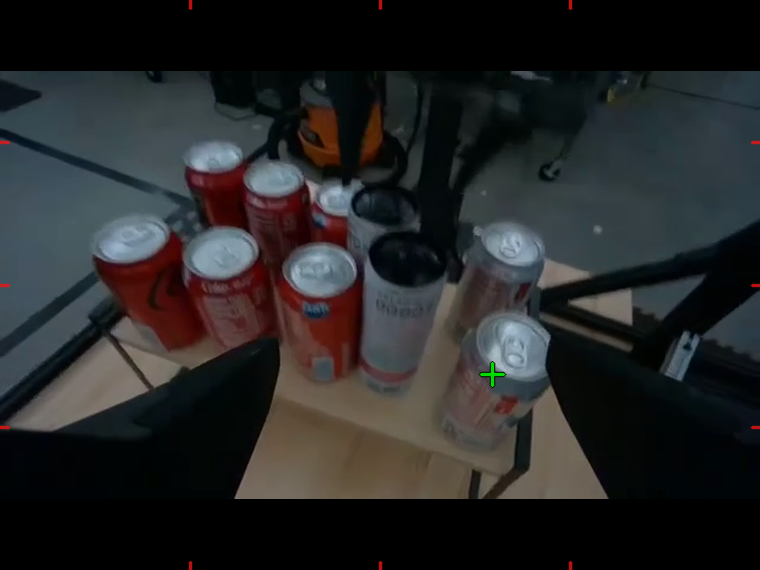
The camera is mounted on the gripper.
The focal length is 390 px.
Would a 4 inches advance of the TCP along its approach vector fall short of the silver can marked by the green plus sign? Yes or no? yes
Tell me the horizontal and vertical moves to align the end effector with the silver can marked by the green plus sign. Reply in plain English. Shift 2.5 inches right and 3.4 inches down.
